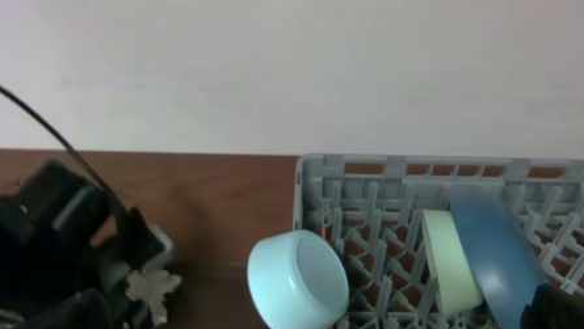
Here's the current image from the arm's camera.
### Estimate depth: the rack near (486, 177). (in mm)
It may not be in the frame, in which case answer skip.
644 millimetres

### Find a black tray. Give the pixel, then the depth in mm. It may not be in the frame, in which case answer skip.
skip

